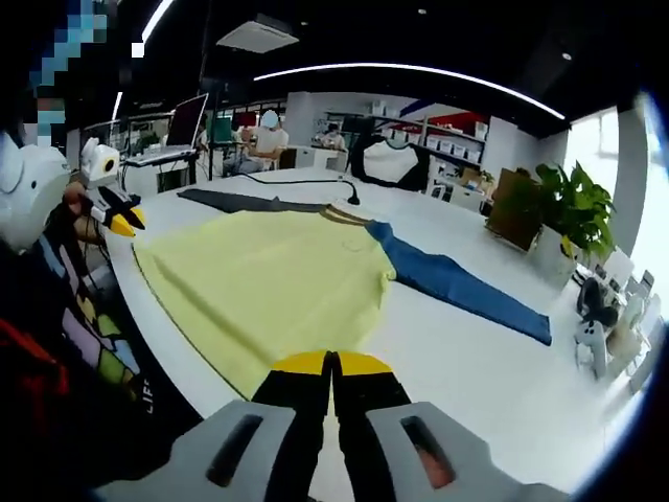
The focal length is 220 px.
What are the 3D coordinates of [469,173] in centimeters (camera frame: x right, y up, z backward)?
(189.6, 106.4, -247.8)

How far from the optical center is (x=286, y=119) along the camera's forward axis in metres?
6.048

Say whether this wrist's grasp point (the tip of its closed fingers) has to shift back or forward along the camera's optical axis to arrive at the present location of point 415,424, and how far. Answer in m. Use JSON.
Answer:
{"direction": "back", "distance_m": 0.080}

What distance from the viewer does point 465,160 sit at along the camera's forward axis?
3858mm

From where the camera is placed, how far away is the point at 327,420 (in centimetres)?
12.7

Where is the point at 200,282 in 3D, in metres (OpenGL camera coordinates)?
(-0.163, -0.040, -0.237)

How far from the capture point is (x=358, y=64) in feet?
9.783

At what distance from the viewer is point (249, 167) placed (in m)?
2.253

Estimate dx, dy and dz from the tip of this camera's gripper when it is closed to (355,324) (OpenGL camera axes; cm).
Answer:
(1.4, -2.3, -9.4)

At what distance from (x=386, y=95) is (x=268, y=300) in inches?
236.13

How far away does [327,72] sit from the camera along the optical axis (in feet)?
13.939

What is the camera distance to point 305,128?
5857mm

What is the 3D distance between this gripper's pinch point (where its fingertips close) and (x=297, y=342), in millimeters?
83

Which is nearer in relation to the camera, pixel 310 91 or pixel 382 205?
pixel 382 205

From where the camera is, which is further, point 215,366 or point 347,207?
point 347,207

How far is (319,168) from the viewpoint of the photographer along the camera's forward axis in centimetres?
124.7

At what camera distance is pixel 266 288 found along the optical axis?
0.255m

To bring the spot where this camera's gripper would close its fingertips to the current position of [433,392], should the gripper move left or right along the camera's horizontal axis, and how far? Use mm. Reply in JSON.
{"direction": "right", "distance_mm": 80}

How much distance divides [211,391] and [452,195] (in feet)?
9.892

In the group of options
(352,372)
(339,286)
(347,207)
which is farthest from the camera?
(347,207)

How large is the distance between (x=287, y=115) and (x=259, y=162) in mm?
4961

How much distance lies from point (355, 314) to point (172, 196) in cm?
65.3

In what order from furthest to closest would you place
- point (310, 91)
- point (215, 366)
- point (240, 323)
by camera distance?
point (310, 91) > point (240, 323) > point (215, 366)

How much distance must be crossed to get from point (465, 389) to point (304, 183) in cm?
80.6

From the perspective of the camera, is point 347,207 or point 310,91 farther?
point 310,91

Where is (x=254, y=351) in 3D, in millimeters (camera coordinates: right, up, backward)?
(-69, -90, -172)

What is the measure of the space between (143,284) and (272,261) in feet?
0.631
